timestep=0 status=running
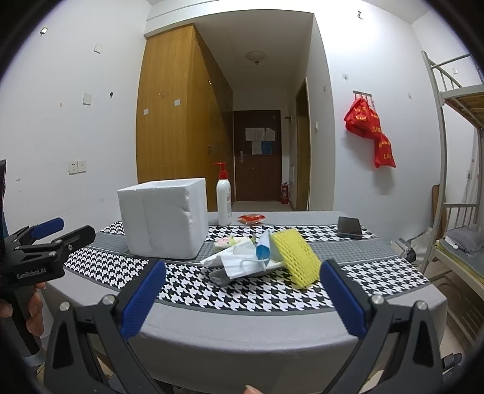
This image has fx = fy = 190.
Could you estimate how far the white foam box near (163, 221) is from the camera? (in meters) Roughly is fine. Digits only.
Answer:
0.4
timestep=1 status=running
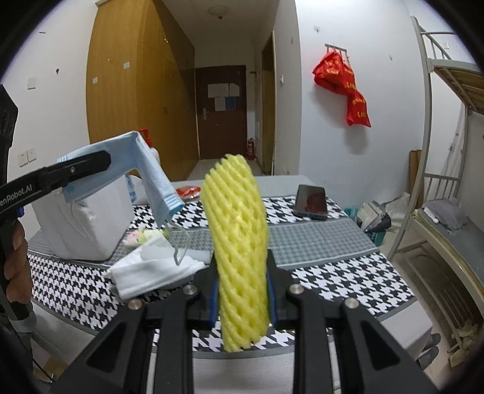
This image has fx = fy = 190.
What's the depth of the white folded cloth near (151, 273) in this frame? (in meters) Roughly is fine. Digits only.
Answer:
0.2
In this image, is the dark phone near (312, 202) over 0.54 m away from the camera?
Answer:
no
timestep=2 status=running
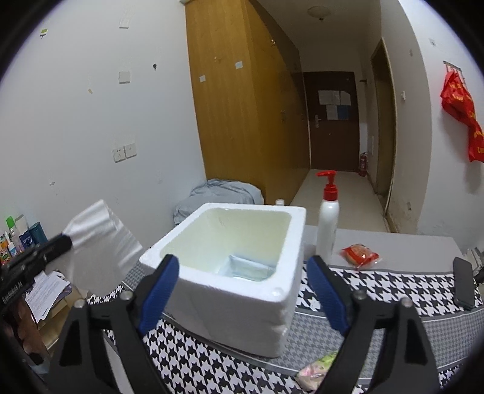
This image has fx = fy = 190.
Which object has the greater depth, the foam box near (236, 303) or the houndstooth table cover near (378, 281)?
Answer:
houndstooth table cover
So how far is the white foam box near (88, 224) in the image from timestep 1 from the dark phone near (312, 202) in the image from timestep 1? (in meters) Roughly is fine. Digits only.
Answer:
0.5
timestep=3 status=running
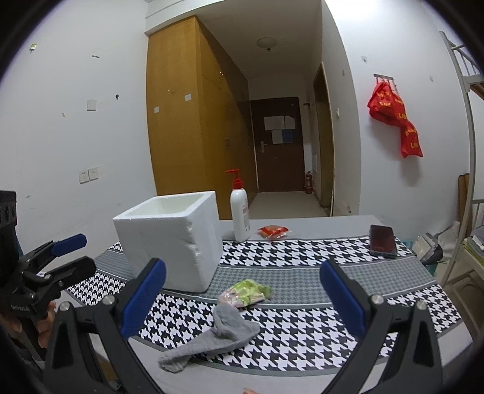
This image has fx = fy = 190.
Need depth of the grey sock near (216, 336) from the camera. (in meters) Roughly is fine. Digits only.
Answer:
0.2
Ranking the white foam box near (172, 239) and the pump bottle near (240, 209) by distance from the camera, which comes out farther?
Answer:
pump bottle
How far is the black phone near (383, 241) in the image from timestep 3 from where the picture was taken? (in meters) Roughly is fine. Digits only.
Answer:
0.4
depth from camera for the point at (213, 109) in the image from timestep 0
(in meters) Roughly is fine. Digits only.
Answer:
2.3
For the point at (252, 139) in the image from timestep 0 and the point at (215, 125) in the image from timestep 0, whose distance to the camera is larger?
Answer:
point at (252, 139) in the image from timestep 0
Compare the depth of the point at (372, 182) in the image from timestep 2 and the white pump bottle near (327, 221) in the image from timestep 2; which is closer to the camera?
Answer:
white pump bottle near (327, 221) in the image from timestep 2
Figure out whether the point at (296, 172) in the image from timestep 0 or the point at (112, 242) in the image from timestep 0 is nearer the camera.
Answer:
point at (112, 242) in the image from timestep 0
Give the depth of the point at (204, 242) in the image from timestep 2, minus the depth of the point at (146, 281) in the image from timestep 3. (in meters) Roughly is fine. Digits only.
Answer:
0.2
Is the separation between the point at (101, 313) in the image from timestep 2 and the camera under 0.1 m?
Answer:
yes
